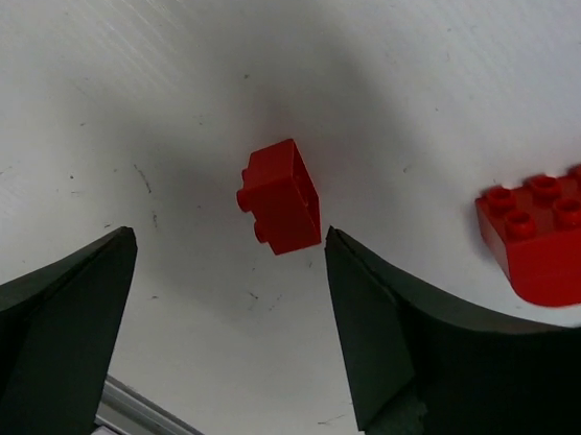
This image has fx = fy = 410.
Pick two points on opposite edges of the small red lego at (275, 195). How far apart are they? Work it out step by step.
True size ~ 4.3 cm
Edge pixels: (258, 150), (297, 249)
Size in pixels = sqrt((297 - 258)**2 + (249 - 150)**2) = 106 px
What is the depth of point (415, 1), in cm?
13.5
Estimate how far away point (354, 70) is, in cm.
14.9
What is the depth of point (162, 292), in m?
0.224
